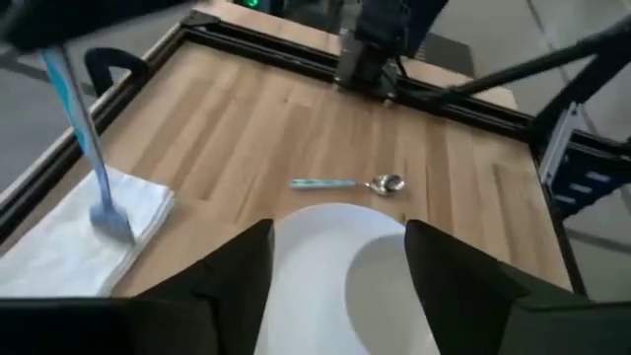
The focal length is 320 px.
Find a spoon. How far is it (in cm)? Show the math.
Pixel: (386, 183)
Endpoints: (289, 185), (403, 185)
Apparent span = 403 − 289 = 114 px
Physical span ≈ 18.1 cm
Depth = focal length × physical span ÷ apparent span = 320 × 18.1 ÷ 114 = 50.8 cm
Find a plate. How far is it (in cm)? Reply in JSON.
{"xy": [345, 310], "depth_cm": 29.9}
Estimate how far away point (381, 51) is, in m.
0.587
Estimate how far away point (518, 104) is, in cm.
73.0
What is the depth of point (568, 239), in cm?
54.2
